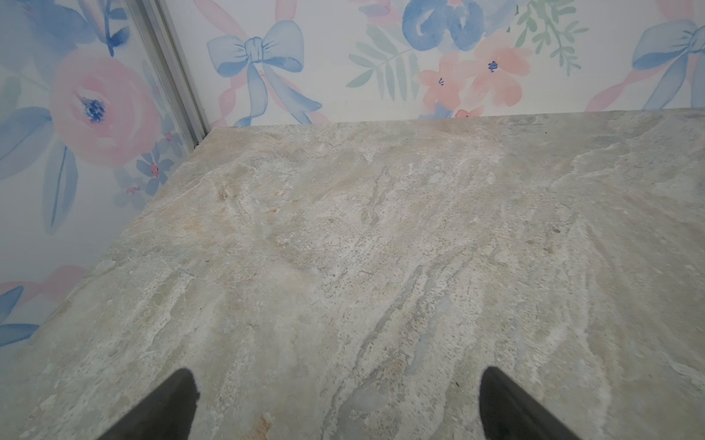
Query: What is the distance between the camera and the surface at [549, 335]? (Unit: cm) Don't use digits.
Result: Twenty centimetres.
Query: What is the depth value of the surface at [630, 421]? (Unit: cm) Don't use digits.
Result: Sixteen centimetres.
Query: How far is the surface at [151, 101] from the surface at [145, 238]? (Unit: cm) Don't use digits.
Result: Twenty-two centimetres.
Query: Can you tell how far the surface at [502, 220] is from the camera? (Unit: cm) Don't use digits.
Result: Twenty-seven centimetres.
Query: Given 20 centimetres, is the surface at [151, 101] nearer the camera than that? Answer yes or no.
Result: No.
Query: Where along the depth axis is the surface at [362, 263], counting from the camera? (Unit: cm) Don't use digits.
Result: Twenty-five centimetres.
Query: Give the depth of the surface at [213, 200] relative to the camera. (Unit: cm) Don't use digits.
Result: Thirty-two centimetres.
